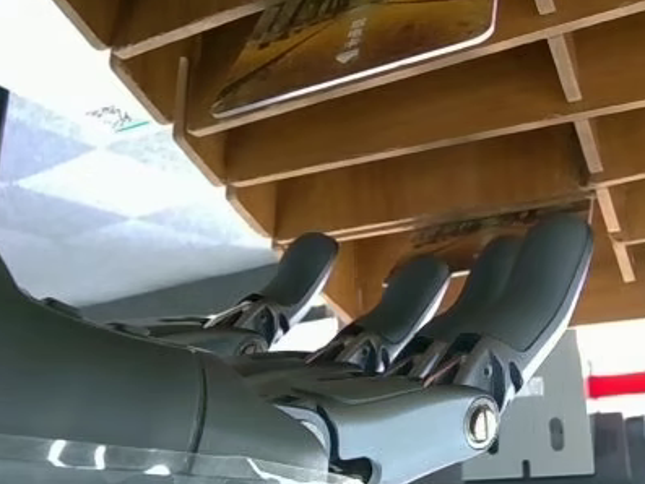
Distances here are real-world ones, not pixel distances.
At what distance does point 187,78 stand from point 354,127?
4.7 centimetres

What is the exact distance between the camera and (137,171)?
7.678ft

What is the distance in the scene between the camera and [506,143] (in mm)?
190

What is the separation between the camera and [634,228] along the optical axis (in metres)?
0.19

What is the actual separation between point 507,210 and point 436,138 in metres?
0.03

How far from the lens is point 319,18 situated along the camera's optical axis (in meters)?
0.14

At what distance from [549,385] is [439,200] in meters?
0.97

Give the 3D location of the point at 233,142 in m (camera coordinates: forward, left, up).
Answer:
(0.203, 0.025, 0.029)

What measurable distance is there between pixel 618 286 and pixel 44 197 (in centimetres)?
248.8

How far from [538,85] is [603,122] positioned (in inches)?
0.99

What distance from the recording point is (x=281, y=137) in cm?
19.5

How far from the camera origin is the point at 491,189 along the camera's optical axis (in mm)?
190

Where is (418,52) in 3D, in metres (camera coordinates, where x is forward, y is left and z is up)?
(0.116, -0.016, 0.032)

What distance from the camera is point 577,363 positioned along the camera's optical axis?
1075 millimetres

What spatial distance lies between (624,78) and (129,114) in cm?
22.2

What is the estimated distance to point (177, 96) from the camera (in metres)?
0.19

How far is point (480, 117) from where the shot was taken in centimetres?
16.7

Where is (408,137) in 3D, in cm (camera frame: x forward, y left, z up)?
(17.5, -2.2, 2.7)
